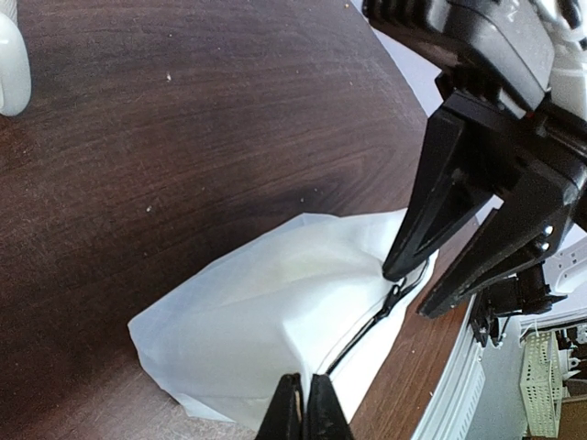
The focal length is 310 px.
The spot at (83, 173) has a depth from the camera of 15.2 centimetres.
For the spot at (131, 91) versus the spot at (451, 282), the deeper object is the spot at (131, 91).
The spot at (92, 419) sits 11.6 centimetres from the camera.
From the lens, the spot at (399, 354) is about 29.0 centimetres away.
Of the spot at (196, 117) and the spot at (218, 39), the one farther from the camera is the spot at (218, 39).
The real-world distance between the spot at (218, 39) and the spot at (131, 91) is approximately 11.8 centimetres.
